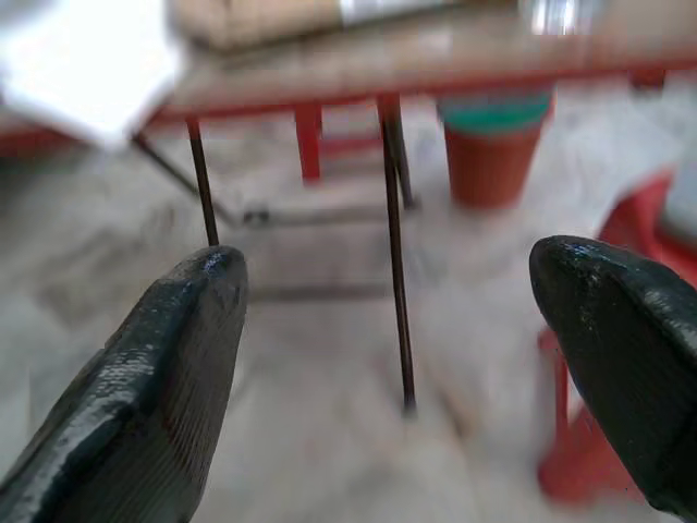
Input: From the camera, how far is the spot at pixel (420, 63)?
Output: 23.7cm.
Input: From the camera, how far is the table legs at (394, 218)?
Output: 75.0cm.
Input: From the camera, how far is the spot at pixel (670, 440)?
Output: 6.3cm.
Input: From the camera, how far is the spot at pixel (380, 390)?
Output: 90.2cm.
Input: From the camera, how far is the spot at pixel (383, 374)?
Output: 92.3cm.
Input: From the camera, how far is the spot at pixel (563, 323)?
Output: 8.8cm.
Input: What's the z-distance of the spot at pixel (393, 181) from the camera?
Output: 73.9cm.
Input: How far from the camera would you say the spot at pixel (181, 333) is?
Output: 6.4cm.
